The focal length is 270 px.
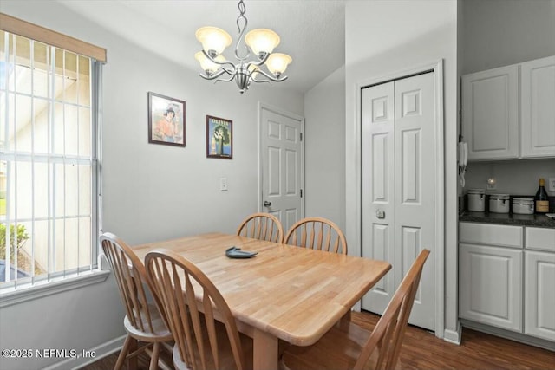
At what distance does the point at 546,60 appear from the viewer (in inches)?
77.9

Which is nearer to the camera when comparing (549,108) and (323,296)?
(323,296)

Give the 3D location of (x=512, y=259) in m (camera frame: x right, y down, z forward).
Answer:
(1.64, 0.52, 1.91)

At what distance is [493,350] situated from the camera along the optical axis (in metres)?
1.89

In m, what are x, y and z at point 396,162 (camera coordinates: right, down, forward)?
(0.98, -0.18, 2.25)

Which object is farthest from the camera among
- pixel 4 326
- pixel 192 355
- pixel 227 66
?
pixel 227 66

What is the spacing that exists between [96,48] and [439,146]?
8.13 feet

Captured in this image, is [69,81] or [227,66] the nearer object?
[69,81]

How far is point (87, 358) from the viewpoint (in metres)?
1.77

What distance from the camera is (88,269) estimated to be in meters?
1.86

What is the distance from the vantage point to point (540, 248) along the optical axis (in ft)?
5.98

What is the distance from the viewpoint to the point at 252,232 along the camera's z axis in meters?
2.61

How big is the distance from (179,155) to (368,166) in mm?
1645

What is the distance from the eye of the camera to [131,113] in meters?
2.03

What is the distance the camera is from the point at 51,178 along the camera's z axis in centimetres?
168

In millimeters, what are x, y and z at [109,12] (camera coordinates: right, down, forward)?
(-1160, -1193, 1893)

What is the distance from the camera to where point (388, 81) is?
227cm

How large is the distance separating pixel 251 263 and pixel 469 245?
1.68 metres

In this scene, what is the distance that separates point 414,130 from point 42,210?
8.55 ft

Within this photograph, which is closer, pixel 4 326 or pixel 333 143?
pixel 4 326

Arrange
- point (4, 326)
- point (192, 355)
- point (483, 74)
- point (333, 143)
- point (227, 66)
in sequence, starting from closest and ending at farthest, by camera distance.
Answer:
point (192, 355) < point (4, 326) < point (483, 74) < point (227, 66) < point (333, 143)

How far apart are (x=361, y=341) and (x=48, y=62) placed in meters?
2.31

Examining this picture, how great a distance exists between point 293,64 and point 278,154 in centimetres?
106
